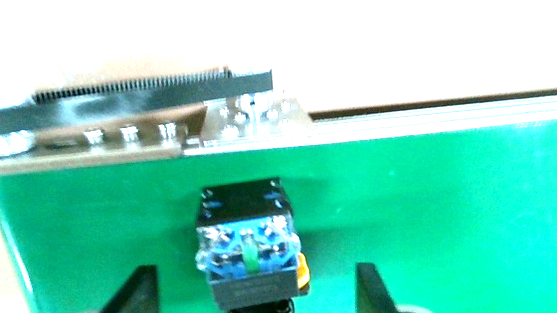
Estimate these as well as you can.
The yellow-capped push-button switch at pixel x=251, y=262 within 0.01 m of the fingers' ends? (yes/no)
no
